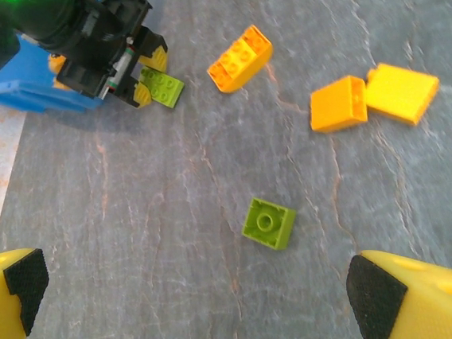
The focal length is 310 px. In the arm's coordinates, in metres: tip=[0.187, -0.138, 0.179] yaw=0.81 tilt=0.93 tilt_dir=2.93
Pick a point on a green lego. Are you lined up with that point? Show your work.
Green lego: at (269, 221)
Spot straight below the gripper: (338, 252)
Error right in the picture: about -0.046 m
Error up in the picture: about 0.024 m
Picture right, in the arm's axes = (cos(yaw), sin(yaw)) = (cos(0.81), sin(0.81)) = (0.689, 0.724)
Picture up, in the arm's axes = (-sin(yaw), cos(yaw)) = (-0.724, 0.689)
Move = error right * picture right + error up * picture up = -0.046 * (0.689, 0.724) + 0.024 * (-0.724, 0.689) = (-0.049, -0.017) m
New position = tip + move = (0.187, -0.138) + (-0.049, -0.017) = (0.138, -0.155) m
Distance to move = sqrt((-0.049)^2 + (-0.017)^2) = 0.052 m
Lined up (within 0.02 m)? 0.052 >= 0.02, so no
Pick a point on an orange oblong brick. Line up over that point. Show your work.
Orange oblong brick: at (337, 104)
Spot straight below the gripper: (338, 252)
Error right in the picture: about 0.020 m
Error up in the picture: about 0.104 m
Picture right, in the arm's axes = (cos(yaw), sin(yaw)) = (cos(0.81), sin(0.81)) = (0.689, 0.724)
Picture up, in the arm's axes = (-sin(yaw), cos(yaw)) = (-0.724, 0.689)
Move = error right * picture right + error up * picture up = 0.020 * (0.689, 0.724) + 0.104 * (-0.724, 0.689) = (-0.062, 0.086) m
New position = tip + move = (0.187, -0.138) + (-0.062, 0.086) = (0.125, -0.052) m
Distance to move = sqrt((-0.062)^2 + 0.086^2) = 0.106 m
Already lined up (within 0.02 m)? 0.106 >= 0.02, so no
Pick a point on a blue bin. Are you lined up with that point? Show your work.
Blue bin: at (21, 87)
Spot straight below the gripper: (338, 252)
Error right in the picture: about -0.320 m
Error up in the picture: about 0.194 m
Picture right, in the arm's axes = (cos(yaw), sin(yaw)) = (cos(0.81), sin(0.81)) = (0.689, 0.724)
Picture up, in the arm's axes = (-sin(yaw), cos(yaw)) = (-0.724, 0.689)
Move = error right * picture right + error up * picture up = -0.320 * (0.689, 0.724) + 0.194 * (-0.724, 0.689) = (-0.361, -0.098) m
New position = tip + move = (0.187, -0.138) + (-0.361, -0.098) = (-0.174, -0.236) m
Distance to move = sqrt((-0.361)^2 + (-0.098)^2) = 0.374 m
Lined up (within 0.02 m)? 0.374 >= 0.02, so no
